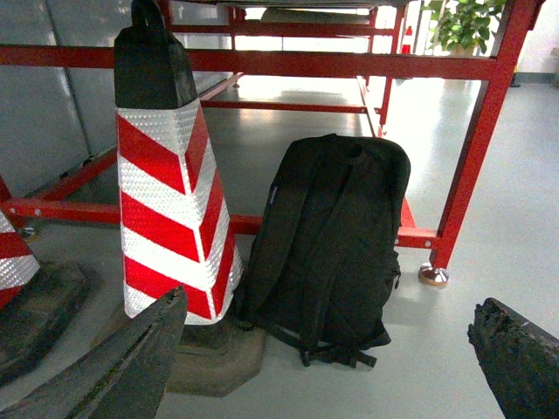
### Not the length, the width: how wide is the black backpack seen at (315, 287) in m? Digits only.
0.292

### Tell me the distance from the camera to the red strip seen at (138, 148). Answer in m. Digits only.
0.554

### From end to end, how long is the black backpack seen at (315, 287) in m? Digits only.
0.473

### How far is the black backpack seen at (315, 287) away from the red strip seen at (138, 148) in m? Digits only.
0.414

